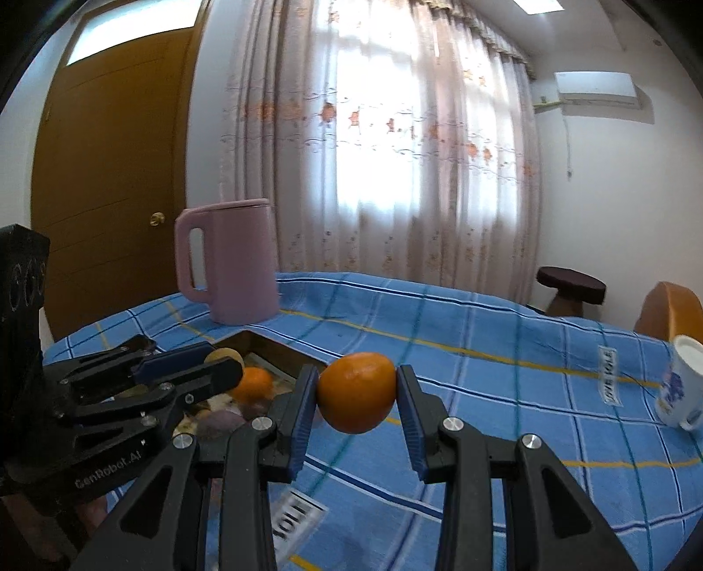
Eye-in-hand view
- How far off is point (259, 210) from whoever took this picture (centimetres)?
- 41.4 centimetres
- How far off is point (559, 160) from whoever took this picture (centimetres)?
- 161.9 centimetres
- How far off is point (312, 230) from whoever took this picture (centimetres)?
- 111.4 centimetres
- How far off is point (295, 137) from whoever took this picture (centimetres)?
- 92.9 centimetres
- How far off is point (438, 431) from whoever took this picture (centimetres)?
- 7.5 centimetres
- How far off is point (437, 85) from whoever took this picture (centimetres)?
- 106.6 centimetres
